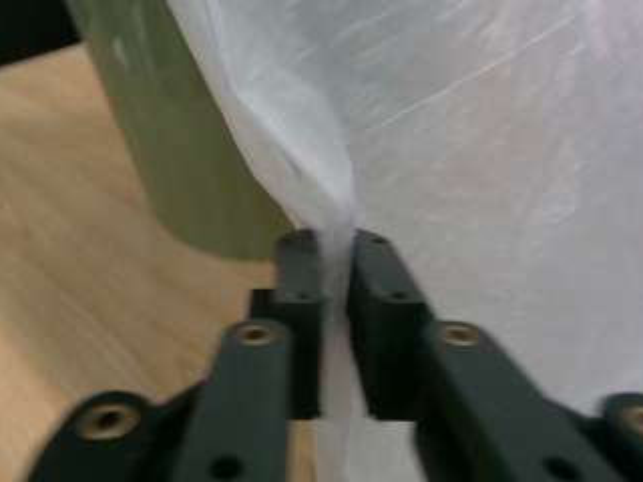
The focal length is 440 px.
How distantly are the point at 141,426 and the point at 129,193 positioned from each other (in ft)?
0.863

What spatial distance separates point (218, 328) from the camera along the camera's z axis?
0.673 ft

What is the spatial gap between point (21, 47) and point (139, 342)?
1.151m

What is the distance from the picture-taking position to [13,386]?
0.180 m

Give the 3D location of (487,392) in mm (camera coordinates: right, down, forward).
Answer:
(20, 19, 55)

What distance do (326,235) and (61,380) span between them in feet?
0.506

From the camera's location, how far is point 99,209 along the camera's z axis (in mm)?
273

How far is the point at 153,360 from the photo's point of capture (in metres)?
0.191

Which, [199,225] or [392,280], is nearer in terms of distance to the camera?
[392,280]

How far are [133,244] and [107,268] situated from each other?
0.022 m

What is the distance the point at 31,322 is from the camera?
0.205m

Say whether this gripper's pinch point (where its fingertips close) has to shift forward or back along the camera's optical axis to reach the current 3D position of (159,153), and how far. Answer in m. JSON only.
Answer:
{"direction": "forward", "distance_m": 0.089}

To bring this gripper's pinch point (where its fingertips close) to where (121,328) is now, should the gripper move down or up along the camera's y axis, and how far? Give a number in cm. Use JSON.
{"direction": "down", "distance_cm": 3.6}

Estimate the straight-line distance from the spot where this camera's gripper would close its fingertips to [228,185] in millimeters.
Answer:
102

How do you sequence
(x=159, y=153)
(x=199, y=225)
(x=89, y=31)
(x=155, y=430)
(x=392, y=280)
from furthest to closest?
(x=199, y=225), (x=159, y=153), (x=89, y=31), (x=392, y=280), (x=155, y=430)

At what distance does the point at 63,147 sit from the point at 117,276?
167mm

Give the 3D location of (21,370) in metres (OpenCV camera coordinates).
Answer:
(-0.134, 0.058, 0.186)

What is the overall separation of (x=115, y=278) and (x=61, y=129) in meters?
0.201

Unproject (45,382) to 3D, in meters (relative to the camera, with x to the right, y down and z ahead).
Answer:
(-0.120, 0.062, 0.182)

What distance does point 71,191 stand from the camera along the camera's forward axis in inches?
11.30

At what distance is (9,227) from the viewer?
258 mm

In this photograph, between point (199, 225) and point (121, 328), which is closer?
point (121, 328)

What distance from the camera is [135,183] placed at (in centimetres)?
29.5

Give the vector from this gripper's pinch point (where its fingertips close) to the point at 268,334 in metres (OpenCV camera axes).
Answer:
(-0.010, 0.009, -0.043)

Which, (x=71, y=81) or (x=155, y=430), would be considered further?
(x=71, y=81)

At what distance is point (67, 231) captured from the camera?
256mm

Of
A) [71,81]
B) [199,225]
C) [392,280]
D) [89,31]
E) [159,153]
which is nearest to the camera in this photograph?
[392,280]
